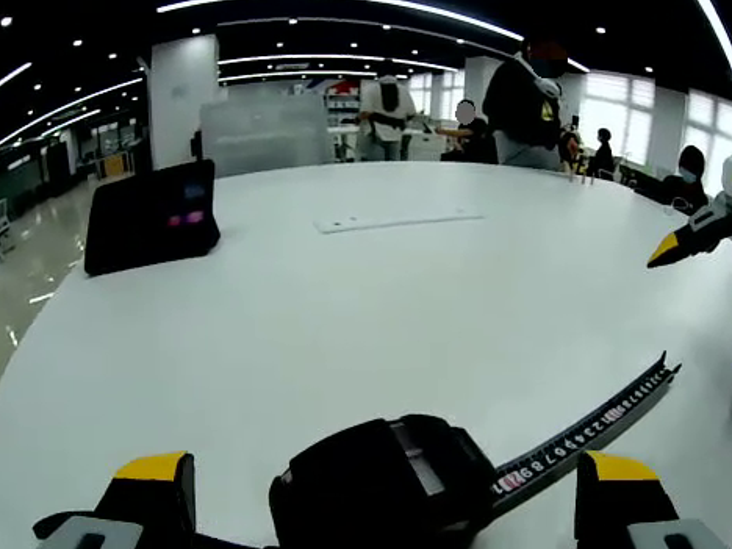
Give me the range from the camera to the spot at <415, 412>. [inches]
7.9 in
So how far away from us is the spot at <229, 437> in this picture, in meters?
0.179 m
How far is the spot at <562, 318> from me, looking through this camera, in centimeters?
29.5 cm
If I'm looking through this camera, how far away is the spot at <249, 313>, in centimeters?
30.2 cm
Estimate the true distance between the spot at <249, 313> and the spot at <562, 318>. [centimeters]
31.2 cm
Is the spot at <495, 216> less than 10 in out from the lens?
no
